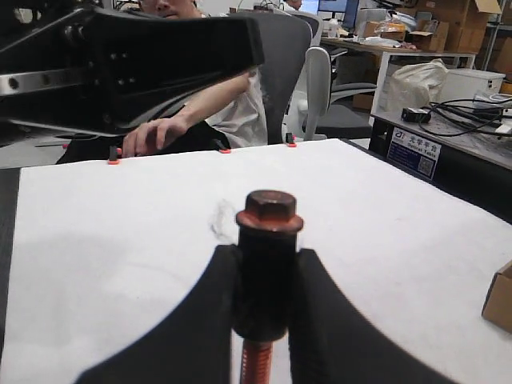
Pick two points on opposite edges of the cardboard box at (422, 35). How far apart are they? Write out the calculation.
Actual span ≈ 22.6 cm
Edge pixels: (410, 34), (446, 37)
Apparent span = √((446 - 410)² + (37 - 34)²) = 36 px
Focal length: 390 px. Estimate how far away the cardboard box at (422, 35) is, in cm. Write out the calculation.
Distance = focal length × actual span / apparent span = 390 × 22.6 / 36 = 244.8 cm
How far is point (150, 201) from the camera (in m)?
0.524
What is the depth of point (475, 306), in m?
0.369
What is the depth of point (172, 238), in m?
0.444
